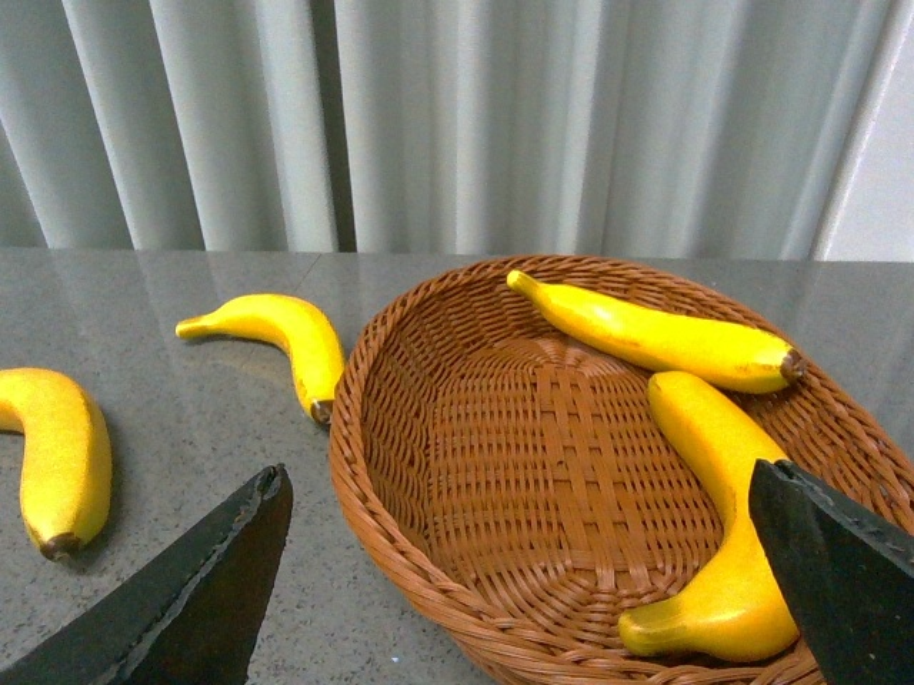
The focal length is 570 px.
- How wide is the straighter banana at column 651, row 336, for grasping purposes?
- 4.0 cm.
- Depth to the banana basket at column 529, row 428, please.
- 34.7 cm.
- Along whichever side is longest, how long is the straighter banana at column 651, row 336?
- 17.8 cm.
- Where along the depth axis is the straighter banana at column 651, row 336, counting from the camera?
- 36.7 cm.
